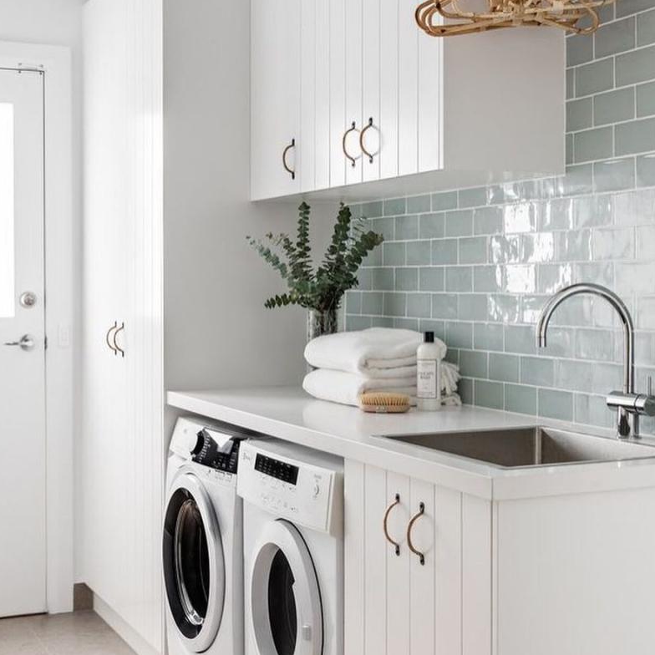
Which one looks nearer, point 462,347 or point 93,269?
point 462,347

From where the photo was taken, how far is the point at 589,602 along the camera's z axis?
6.39 ft

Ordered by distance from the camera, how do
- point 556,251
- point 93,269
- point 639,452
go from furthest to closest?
point 93,269 → point 556,251 → point 639,452

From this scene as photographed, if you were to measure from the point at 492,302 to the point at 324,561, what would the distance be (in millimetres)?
893

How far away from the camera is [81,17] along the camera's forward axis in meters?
4.26

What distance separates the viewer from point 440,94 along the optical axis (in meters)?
2.46

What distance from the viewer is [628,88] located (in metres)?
2.44

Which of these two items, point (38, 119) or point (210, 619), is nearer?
point (210, 619)

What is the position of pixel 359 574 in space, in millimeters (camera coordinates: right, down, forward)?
(68, 518, 2319)

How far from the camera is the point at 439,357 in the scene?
2911mm

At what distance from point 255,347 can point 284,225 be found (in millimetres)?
412

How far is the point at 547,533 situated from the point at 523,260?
107 cm

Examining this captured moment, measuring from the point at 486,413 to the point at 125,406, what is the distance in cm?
144

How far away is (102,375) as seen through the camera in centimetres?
404

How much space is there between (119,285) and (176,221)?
51cm

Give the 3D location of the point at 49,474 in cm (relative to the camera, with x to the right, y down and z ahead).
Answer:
(-107, 56, 428)

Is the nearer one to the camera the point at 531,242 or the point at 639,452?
the point at 639,452

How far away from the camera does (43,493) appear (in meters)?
4.28

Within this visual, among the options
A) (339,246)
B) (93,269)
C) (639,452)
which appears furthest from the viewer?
(93,269)

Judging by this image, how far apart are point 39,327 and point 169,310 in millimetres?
1005

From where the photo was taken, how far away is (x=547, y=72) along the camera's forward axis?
2.60 meters

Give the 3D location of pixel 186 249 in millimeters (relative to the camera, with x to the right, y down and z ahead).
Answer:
(-441, -245, 3478)

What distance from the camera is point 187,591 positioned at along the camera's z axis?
3286mm
